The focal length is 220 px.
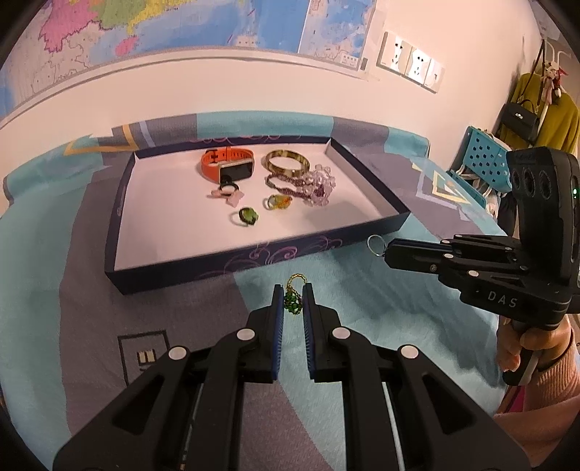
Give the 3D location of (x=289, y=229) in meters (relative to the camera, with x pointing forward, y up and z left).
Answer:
(0.216, 0.004, 0.002)

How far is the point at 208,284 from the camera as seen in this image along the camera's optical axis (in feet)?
0.53

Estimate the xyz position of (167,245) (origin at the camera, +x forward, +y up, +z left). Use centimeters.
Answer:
(17.3, -1.0, 10.8)

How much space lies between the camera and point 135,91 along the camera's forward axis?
22.2cm

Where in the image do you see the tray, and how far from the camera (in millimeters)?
[250,259], 167 millimeters

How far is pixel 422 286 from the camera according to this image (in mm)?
198

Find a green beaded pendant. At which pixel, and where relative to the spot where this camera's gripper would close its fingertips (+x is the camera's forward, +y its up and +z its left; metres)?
(292, 301), offset (-0.005, -0.004, -0.001)

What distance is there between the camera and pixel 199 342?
12.9 cm

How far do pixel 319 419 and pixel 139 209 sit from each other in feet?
0.80

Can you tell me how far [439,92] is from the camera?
17.21 inches

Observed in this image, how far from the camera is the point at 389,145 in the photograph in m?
0.49

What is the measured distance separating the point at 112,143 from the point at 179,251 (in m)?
0.25

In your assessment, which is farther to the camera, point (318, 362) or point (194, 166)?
point (194, 166)

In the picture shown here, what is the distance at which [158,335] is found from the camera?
0.12m

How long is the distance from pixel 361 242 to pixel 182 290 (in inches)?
6.89

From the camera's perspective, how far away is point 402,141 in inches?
19.63

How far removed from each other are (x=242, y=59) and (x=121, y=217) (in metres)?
0.29

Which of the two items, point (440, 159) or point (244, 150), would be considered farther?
point (440, 159)

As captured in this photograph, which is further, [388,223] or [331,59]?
[331,59]
